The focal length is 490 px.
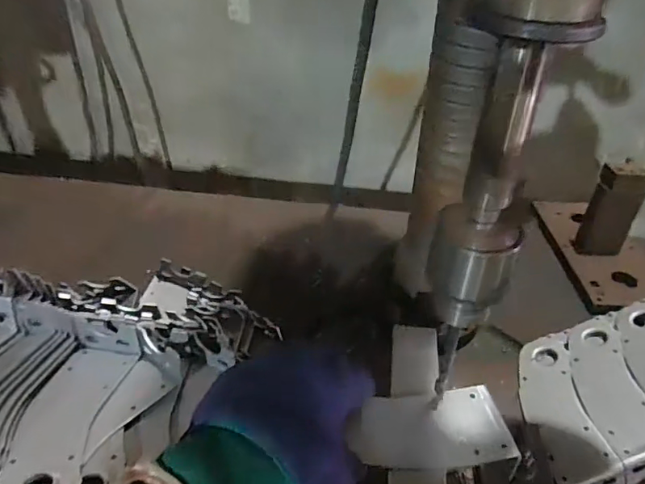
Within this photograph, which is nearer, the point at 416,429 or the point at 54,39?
the point at 416,429

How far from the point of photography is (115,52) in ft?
4.079

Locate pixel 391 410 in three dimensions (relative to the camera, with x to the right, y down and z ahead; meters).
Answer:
(0.053, 0.128, 0.369)

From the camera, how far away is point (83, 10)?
1.172 m

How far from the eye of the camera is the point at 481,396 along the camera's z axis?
375 mm

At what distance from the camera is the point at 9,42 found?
1396mm

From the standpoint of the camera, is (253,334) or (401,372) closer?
(401,372)

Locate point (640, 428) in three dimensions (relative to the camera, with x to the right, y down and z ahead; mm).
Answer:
(301, 177, 438)

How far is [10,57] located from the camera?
140.9cm

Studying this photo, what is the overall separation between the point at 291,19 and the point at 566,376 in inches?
46.92

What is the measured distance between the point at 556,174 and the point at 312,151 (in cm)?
67.2

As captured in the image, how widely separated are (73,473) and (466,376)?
1.264 ft

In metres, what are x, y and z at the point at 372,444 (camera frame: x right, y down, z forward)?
(0.036, 0.141, 0.341)

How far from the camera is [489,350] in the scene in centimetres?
60.2

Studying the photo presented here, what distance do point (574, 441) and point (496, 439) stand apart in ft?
0.500

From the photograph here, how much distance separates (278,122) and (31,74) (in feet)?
2.248

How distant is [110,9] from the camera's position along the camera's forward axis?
47.17 inches

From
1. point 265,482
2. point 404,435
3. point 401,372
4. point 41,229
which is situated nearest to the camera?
point 265,482

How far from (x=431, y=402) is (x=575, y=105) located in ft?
3.331

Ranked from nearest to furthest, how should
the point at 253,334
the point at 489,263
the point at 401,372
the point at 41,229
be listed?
the point at 489,263
the point at 401,372
the point at 253,334
the point at 41,229

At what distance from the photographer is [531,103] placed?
0.729ft

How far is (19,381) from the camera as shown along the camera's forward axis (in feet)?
1.458

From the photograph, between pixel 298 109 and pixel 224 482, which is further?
pixel 298 109
